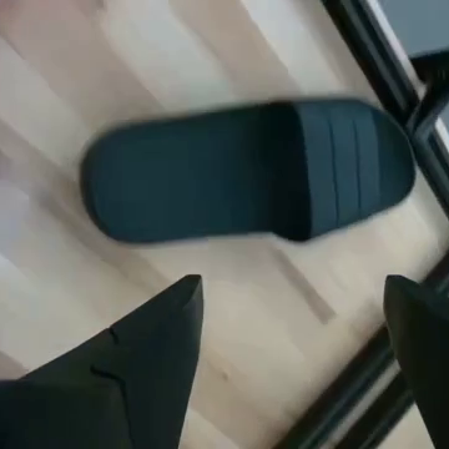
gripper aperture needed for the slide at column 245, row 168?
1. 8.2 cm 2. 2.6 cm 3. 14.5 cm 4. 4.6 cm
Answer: 1
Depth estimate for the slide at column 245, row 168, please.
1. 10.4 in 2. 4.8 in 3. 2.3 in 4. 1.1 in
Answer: 1
